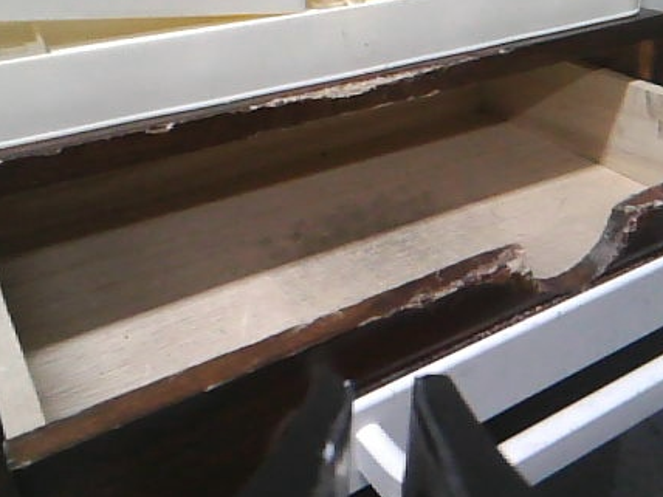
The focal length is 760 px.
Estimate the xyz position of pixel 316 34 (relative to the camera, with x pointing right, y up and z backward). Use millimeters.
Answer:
(-6, 81, -286)

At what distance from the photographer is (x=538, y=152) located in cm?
42.4

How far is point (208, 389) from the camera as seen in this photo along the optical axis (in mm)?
174

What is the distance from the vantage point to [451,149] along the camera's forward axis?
43.3 cm

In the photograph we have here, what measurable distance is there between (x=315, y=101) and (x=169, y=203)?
0.132m

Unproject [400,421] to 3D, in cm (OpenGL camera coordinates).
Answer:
(1.8, -4.6, -20.3)

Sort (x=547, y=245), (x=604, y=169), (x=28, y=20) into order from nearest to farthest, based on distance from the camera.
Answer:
(x=28, y=20)
(x=547, y=245)
(x=604, y=169)

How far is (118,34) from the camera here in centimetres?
26.1

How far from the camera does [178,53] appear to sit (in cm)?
26.6

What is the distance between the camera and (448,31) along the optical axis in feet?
1.022

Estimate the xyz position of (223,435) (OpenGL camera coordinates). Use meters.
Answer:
(-0.025, -0.043, -0.182)

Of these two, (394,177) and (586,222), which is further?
(394,177)

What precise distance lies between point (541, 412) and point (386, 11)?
0.161 meters

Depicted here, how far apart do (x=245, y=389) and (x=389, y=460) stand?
4.1 centimetres

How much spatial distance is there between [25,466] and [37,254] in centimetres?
21.4

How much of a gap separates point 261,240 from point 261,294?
0.044 m

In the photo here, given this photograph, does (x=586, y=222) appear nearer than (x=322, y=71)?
No

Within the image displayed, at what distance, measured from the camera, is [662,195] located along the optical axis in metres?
0.235

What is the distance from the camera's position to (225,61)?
0.275m

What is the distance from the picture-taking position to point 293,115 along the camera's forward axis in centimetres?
28.7

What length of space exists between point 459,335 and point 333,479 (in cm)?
13.0

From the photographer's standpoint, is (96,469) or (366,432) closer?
(96,469)

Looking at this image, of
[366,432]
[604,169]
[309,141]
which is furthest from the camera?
[309,141]
